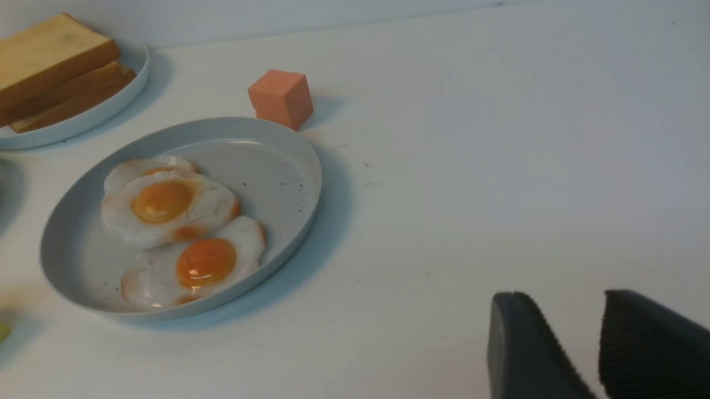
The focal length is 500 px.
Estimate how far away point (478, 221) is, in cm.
34.8
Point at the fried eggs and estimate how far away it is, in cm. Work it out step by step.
Position in the image: (167, 204)
Opposite edges: (101, 219), (234, 195)
Apparent span = sqrt((234 - 101)**2 + (219 - 195)**2) = 135 px
Actual span ~ 9.4 cm
Distance from the camera = focal length * actual span / apparent span = 500 * 9.4 / 135 = 34.8 cm
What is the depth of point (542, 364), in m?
0.084
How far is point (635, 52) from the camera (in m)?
0.485
